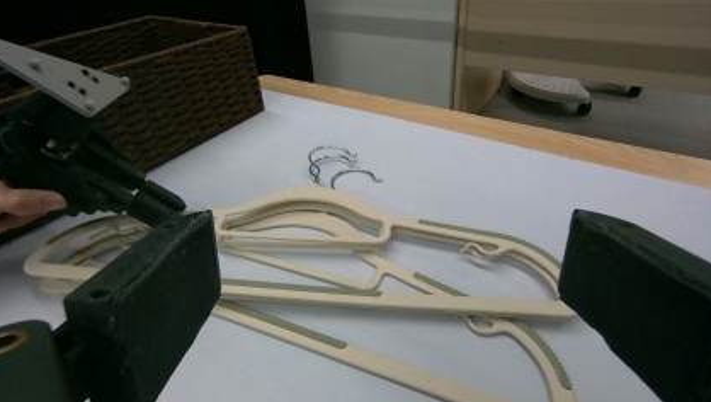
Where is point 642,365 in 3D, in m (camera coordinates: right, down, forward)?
(0.058, 0.033, 0.074)

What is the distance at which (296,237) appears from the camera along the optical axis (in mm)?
328

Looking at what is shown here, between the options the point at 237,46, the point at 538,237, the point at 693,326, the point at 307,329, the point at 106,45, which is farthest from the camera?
the point at 106,45

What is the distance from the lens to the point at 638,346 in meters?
0.074

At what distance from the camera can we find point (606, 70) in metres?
1.210

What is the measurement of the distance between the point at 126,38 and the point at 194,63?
0.844 ft

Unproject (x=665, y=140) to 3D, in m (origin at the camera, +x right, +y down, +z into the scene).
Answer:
(1.244, -0.242, 1.470)

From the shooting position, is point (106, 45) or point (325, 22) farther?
point (325, 22)

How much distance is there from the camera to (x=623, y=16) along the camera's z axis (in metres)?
1.109

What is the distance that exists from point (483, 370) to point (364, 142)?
301 millimetres

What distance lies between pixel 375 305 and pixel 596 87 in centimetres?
214.5

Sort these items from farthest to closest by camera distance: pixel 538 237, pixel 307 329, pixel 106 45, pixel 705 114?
pixel 705 114 > pixel 106 45 > pixel 538 237 > pixel 307 329

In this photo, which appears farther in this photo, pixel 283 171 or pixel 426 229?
pixel 283 171

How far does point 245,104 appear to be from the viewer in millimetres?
529

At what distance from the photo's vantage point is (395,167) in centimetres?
41.0

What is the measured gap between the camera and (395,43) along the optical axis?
152.9 cm

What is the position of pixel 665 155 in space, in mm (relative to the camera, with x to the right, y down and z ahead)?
(349, -51, 413)

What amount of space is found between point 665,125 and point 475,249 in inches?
70.62

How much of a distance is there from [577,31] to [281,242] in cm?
131.7

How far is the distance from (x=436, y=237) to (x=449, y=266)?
1.27 inches

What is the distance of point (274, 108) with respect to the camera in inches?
22.40

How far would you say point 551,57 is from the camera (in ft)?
4.210

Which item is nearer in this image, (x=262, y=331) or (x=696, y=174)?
(x=262, y=331)
